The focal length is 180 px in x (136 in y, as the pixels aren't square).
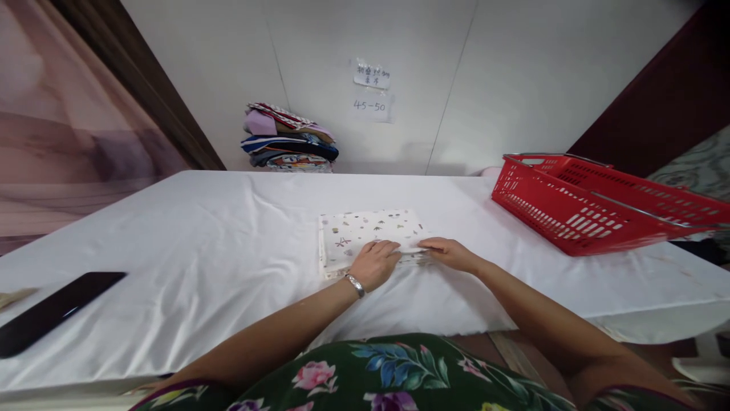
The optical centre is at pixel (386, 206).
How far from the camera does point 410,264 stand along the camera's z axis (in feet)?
1.462

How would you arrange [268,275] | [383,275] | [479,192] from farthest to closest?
[479,192] > [268,275] > [383,275]

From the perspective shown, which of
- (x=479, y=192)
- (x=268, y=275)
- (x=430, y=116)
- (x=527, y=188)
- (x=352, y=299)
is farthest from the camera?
(x=430, y=116)

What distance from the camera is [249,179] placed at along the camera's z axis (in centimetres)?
73.9

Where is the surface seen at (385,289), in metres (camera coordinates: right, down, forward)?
(-0.002, 0.240, 0.386)

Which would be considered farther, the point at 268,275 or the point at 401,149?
the point at 401,149

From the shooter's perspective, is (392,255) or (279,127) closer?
(392,255)

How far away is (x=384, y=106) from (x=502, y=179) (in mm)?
942

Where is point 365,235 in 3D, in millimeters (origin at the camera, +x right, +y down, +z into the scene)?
(-60, 108, 487)

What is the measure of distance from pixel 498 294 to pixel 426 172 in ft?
4.727

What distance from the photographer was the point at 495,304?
0.381 m

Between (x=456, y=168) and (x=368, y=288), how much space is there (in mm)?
1752

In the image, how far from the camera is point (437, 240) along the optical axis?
0.412 meters

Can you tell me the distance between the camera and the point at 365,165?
1407 mm

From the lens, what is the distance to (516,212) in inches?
26.41

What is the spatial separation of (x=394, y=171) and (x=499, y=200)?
3.173 feet

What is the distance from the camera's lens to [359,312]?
0.344 meters

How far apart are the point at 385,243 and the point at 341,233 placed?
0.163 metres

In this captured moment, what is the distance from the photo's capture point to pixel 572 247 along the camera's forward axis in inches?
20.10

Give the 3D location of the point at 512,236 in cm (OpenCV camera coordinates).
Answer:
(40.0, 13.0, 56.6)

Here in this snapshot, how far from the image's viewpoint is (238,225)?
1.695ft

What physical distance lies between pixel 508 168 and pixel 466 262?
20.90 inches
